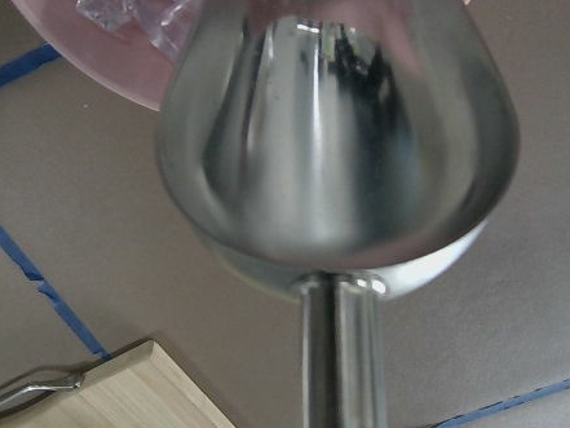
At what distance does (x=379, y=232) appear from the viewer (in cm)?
12.5

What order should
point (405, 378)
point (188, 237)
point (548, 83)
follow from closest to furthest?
point (548, 83) → point (188, 237) → point (405, 378)

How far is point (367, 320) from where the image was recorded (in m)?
0.12

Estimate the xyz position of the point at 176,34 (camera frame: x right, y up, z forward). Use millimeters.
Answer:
(-49, 81, 267)

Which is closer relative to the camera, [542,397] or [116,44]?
[116,44]

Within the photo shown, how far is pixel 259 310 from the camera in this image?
42.8 centimetres

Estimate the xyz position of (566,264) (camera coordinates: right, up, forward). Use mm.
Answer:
(197, -35, 420)

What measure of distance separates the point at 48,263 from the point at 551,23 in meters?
0.34

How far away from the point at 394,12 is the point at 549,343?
1.269ft

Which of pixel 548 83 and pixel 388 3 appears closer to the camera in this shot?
pixel 388 3

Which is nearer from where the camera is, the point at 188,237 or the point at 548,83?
the point at 548,83

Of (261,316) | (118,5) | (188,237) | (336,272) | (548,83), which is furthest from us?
(261,316)

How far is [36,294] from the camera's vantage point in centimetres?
41.0

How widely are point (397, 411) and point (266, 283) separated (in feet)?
1.30

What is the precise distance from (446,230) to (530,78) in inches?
10.25

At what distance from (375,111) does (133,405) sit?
376 millimetres

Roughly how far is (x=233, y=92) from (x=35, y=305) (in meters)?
0.33

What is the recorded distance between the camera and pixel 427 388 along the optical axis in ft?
1.56

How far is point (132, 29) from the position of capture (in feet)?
0.86

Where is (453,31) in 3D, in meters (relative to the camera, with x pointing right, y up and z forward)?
(0.040, 0.043, 0.141)

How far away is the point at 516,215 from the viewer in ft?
1.30

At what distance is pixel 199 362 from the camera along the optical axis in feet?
1.47

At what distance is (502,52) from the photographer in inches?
13.37
